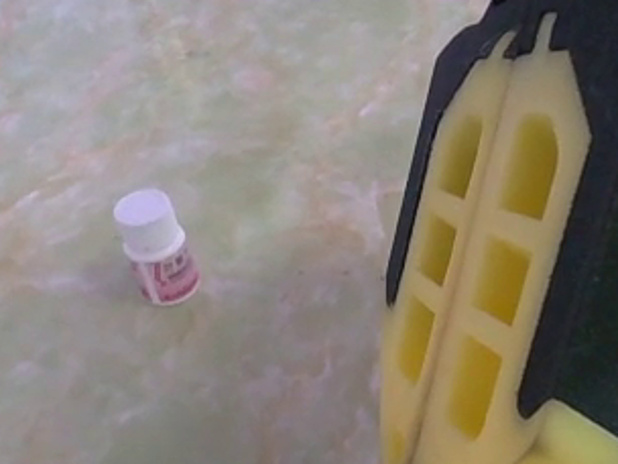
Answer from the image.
Q: Please work out how wide the small white bottle seen at <153, 237> is. Report lengths in cm. Round it. Don't use digits.
A: three centimetres
Q: Figure out the length of the small white bottle seen at <153, 237>. Report lengths in cm. Round it. Don't use digits.
A: six centimetres
Q: What's the depth of the small white bottle seen at <153, 237> in this frame in cm? Round it. Don't use digits.
A: thirty-six centimetres
